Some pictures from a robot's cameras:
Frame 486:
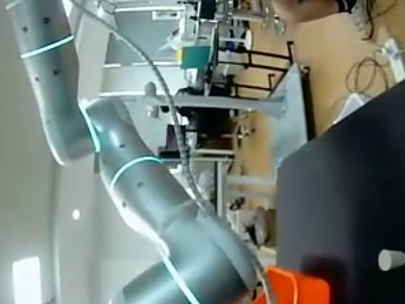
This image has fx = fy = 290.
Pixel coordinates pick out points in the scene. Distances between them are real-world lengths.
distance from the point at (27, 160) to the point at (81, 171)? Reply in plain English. Just about 1.69 m.
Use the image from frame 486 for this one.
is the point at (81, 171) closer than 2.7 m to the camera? nope
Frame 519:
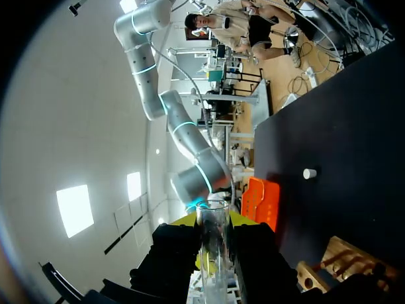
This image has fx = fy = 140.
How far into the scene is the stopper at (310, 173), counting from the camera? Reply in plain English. The camera is 0.23 m from the stopper at (310, 173).
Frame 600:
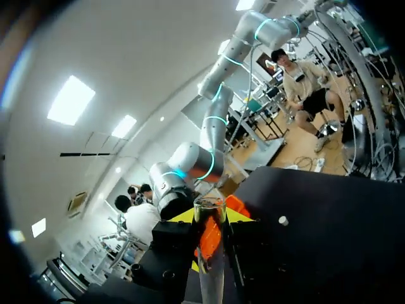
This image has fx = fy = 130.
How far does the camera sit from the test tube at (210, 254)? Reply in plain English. 0.09 m or so.
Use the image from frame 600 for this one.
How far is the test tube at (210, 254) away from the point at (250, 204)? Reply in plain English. I'd say 0.47 m.
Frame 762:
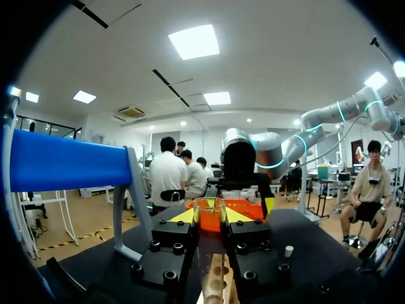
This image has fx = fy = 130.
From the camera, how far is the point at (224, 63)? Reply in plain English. Approximately 1.80 m.
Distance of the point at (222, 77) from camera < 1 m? nope
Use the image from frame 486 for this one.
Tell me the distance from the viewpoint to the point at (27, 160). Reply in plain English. Estimated at 2.88 m.
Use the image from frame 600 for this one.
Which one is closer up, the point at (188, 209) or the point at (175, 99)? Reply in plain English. I'd say the point at (188, 209).
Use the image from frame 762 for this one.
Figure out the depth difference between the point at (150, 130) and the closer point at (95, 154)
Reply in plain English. The gap is 5.32 m.
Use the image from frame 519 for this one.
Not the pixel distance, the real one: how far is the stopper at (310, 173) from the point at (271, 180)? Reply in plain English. The distance is about 0.24 m.
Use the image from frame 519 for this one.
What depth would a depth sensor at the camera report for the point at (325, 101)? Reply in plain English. The camera is 0.19 m from the point at (325, 101).
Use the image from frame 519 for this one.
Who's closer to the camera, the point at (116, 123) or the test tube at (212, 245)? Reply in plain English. The test tube at (212, 245) is closer to the camera.
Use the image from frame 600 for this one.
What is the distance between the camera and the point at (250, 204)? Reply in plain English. Approximately 0.52 m.
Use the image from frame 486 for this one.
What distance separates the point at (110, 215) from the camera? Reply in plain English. It's roughly 5.06 m from the lens.
